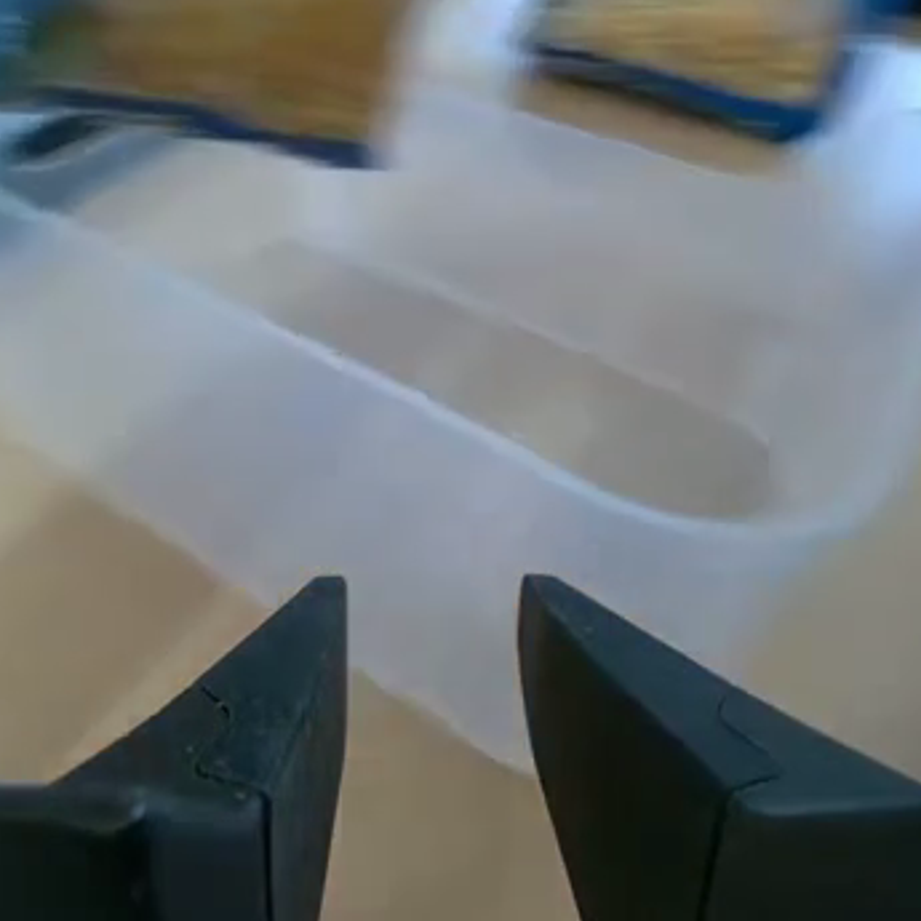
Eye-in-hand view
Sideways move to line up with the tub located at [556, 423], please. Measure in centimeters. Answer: 4.4 cm to the right
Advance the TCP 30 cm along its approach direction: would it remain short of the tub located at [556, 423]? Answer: no
